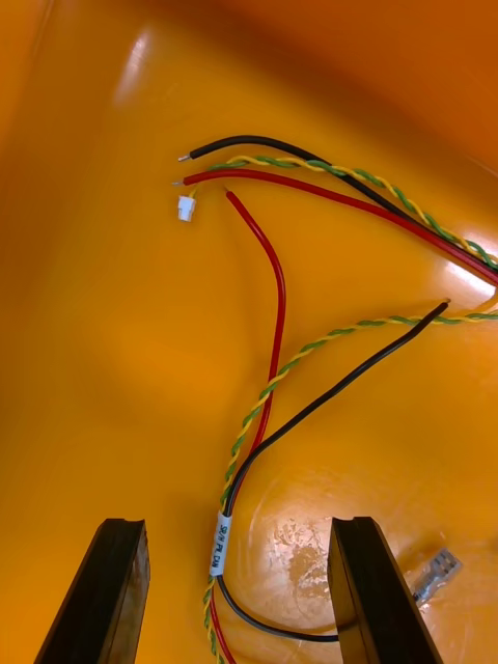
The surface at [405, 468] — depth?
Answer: 4.9 inches.
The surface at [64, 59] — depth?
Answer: 3.8 inches.
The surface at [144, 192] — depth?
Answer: 4.1 inches.
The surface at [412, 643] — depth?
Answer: 2.7 inches.
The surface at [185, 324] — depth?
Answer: 4.5 inches.
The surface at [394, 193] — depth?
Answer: 4.0 inches.
